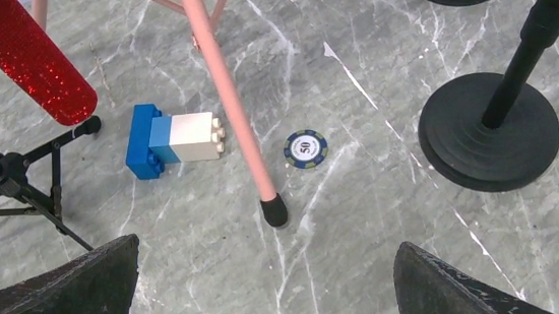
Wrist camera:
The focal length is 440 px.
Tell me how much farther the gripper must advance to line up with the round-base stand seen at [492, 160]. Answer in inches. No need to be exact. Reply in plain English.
The approach-axis offset between the TCP and the round-base stand seen at [492, 160] is 7 inches.

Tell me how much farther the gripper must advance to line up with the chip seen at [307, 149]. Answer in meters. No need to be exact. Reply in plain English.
Depth-wise, along the approach, the chip seen at [307, 149] lies in front of the fingers by 0.21 meters.

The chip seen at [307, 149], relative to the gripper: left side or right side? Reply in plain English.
The side of the gripper that the chip seen at [307, 149] is on is the right.

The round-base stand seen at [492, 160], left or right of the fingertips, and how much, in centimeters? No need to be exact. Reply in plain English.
Relative to the jaws, the side-to-side position of the round-base stand seen at [492, 160] is 18 centimeters to the right.

